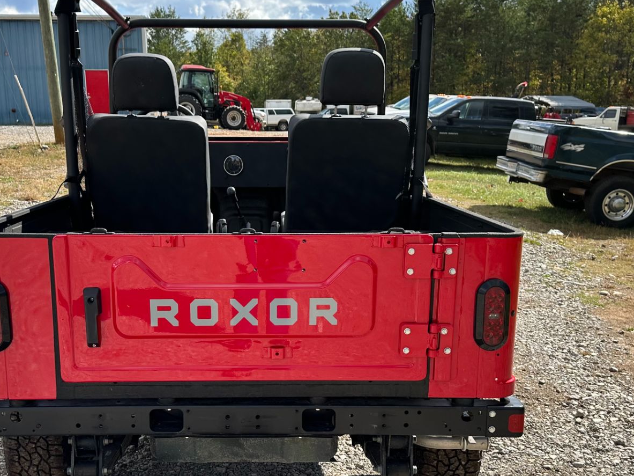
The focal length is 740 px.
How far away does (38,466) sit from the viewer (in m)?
2.93

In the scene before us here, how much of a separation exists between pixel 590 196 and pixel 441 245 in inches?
373

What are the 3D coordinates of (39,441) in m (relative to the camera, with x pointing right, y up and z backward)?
(-1.13, -0.82, -2.90)

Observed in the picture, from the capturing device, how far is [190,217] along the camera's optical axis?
376cm

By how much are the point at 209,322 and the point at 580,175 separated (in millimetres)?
9701

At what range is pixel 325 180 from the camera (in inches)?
147

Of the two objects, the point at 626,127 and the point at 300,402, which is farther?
the point at 626,127

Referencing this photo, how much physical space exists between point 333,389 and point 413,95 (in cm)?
169

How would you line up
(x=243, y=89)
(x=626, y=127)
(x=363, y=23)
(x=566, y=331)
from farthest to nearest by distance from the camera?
(x=243, y=89), (x=626, y=127), (x=566, y=331), (x=363, y=23)

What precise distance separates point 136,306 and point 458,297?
3.82 ft

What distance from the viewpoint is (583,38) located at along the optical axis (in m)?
45.9

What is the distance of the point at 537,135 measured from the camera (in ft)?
38.3

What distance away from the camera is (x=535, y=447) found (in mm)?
4181

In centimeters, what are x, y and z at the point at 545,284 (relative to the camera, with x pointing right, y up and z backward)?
(240, -50, -799)

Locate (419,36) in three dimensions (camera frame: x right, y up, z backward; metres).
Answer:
(0.48, 0.95, -3.64)

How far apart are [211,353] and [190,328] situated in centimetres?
12

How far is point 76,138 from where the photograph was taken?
3592 millimetres

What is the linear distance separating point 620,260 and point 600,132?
2.56 meters

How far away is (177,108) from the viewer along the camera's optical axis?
12.4 ft

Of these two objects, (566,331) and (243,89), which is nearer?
(566,331)

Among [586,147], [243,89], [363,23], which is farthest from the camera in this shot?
[243,89]

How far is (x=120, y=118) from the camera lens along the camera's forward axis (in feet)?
11.7
